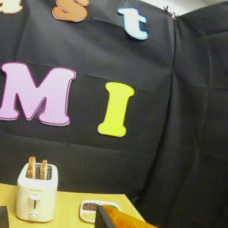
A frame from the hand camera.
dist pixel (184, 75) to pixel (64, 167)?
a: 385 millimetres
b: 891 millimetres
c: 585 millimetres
b: 891 millimetres
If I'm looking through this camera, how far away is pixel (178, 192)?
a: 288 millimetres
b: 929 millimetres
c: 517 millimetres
b: 929 millimetres
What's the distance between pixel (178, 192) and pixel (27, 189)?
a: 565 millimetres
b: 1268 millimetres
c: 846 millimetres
c: 846 millimetres
